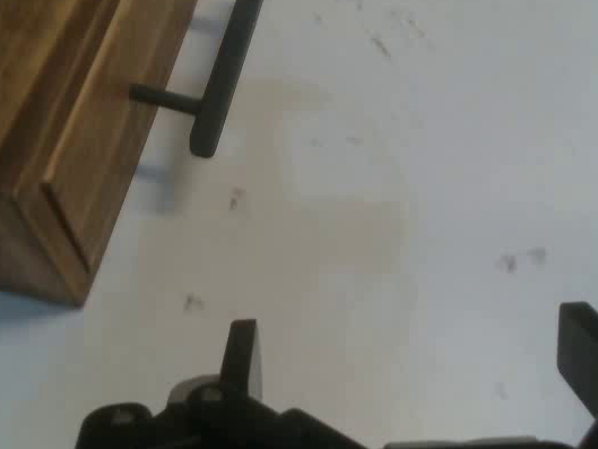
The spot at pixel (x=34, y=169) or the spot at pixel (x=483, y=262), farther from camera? the spot at pixel (x=483, y=262)
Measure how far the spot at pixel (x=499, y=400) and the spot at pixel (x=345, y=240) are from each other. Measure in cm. 12.9cm
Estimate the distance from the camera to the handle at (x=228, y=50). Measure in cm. 40.3cm
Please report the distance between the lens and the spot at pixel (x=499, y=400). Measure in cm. 39.8cm
